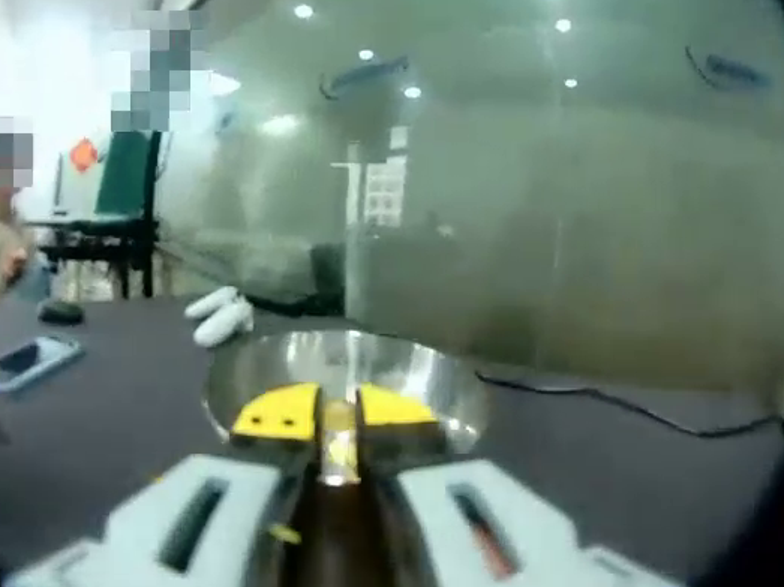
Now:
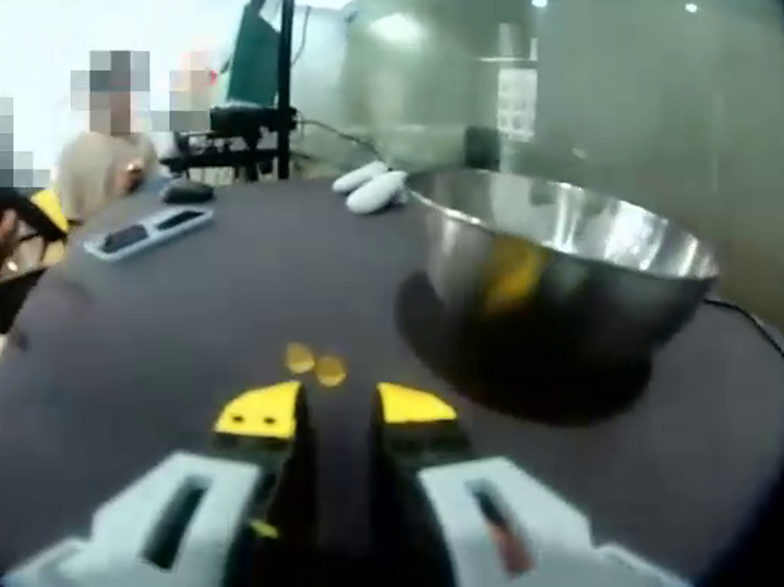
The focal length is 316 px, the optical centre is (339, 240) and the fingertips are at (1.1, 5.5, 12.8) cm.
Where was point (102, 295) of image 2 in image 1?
[6, 427]
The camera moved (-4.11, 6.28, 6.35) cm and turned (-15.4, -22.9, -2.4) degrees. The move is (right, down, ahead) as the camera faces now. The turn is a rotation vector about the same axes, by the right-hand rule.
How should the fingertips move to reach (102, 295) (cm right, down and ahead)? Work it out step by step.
Same point in image 1: (6, 427)
Lens distortion: too large to triangulate
Depth ≈ 19.9 cm
Right of the camera ≈ -19.1 cm
Down from the camera ≈ 4.4 cm
From the fingertips = (right, down, depth) − fingertips = (-19.1, 4.4, 19.9) − (1.1, 5.5, 12.8) = (-20.2, -1.1, 7.1) cm
Between the fingers? no
